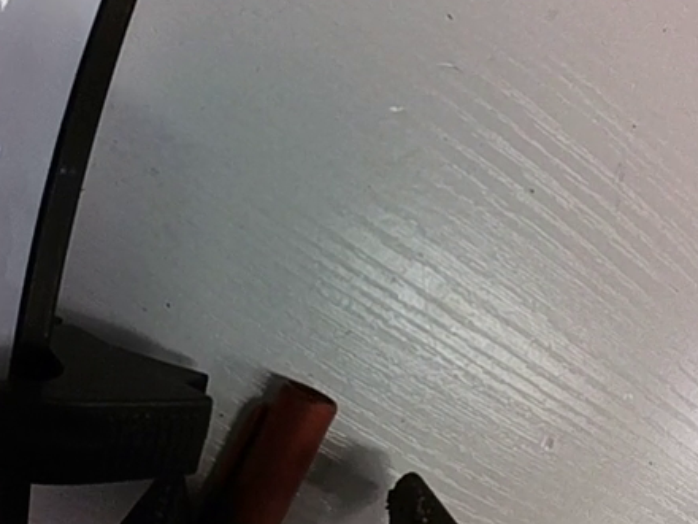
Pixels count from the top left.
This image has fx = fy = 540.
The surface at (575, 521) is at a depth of 11.2 centimetres.
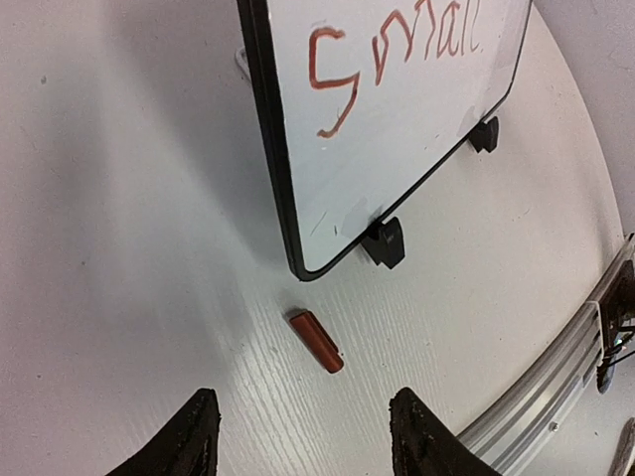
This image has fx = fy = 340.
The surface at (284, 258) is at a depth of 19.3 centimetres.
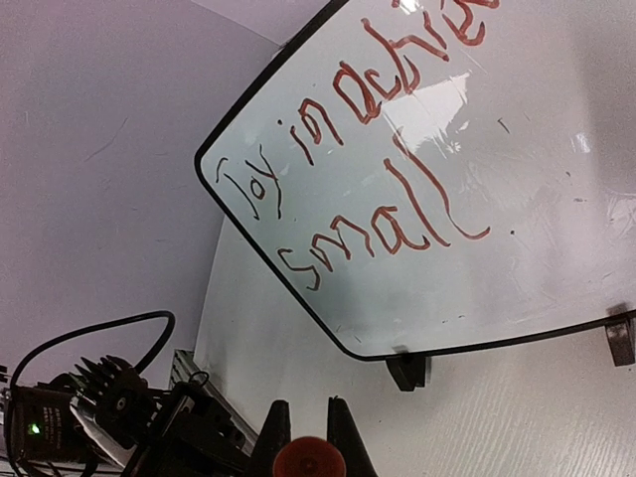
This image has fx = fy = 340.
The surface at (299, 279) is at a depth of 25.1 centimetres.
